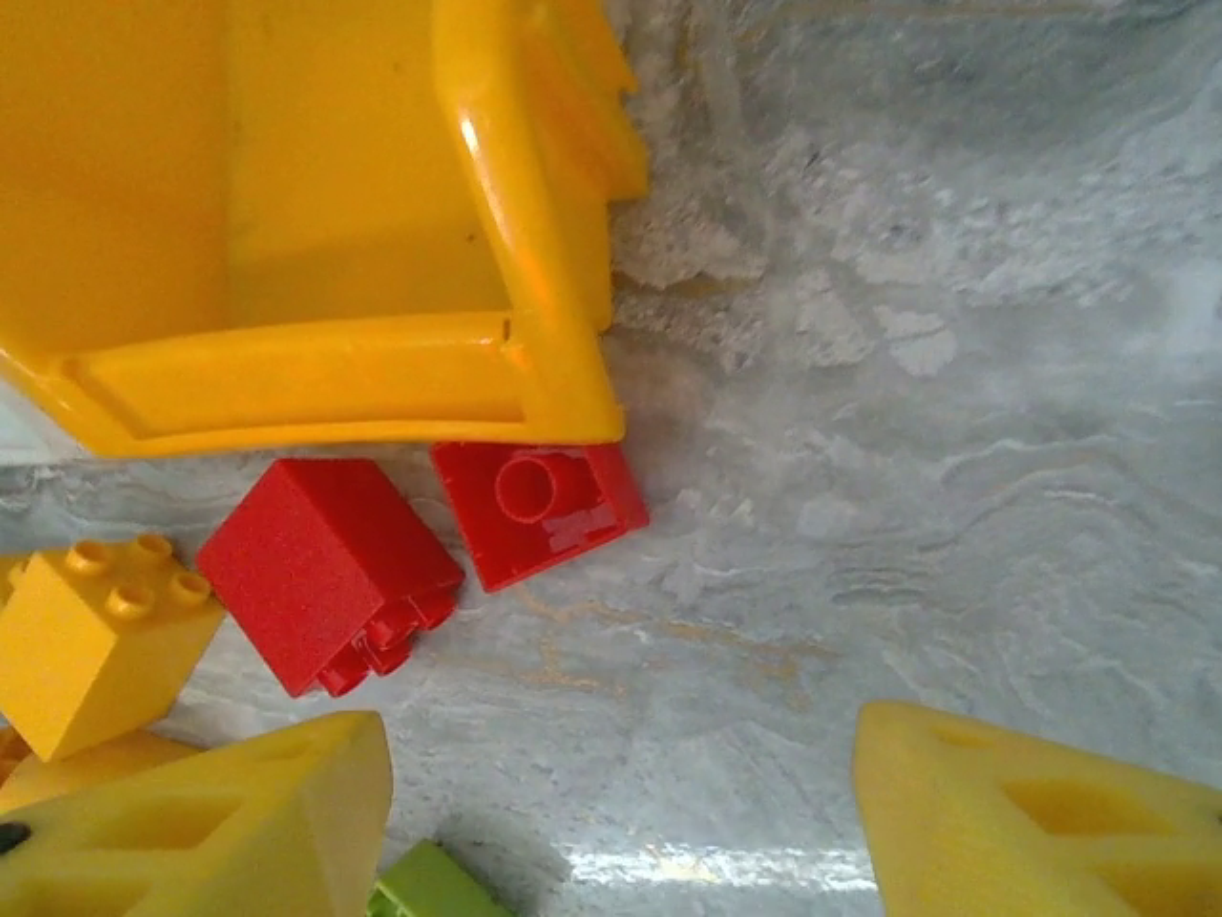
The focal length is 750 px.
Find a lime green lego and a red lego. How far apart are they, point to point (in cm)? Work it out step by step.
Lime green lego: pixel (426, 883), depth ≈ 16.0 cm
Red lego: pixel (325, 564), depth ≈ 14.8 cm
Difference across the image ≈ 7.3 cm
Depth difference = 16.0 − 14.8 = 1.2 cm
Total distance = √(difference across the image² + depth difference²) = √(7.3² + 1.2²) = 7.4 cm
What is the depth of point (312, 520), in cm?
14.8
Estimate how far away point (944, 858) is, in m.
0.07
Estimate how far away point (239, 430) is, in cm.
14.9
